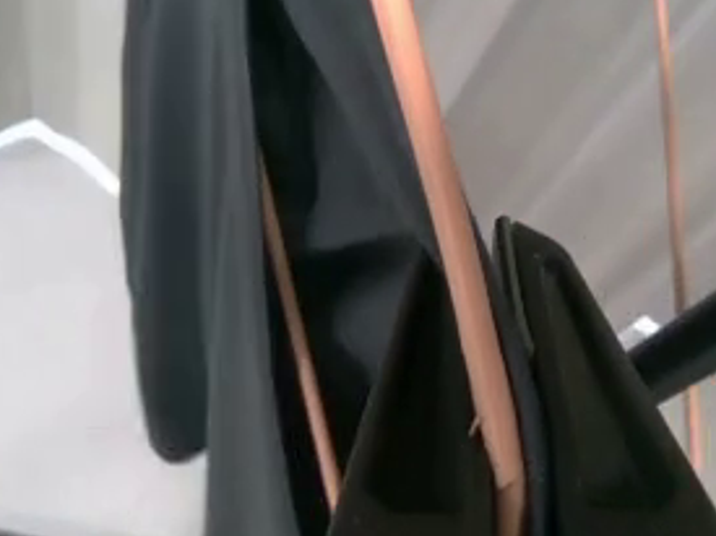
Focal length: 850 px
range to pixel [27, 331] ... 111.9 cm
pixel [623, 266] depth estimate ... 118.4 cm
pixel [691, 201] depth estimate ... 103.1 cm
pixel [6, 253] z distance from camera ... 115.7 cm
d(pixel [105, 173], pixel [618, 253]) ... 73.3 cm
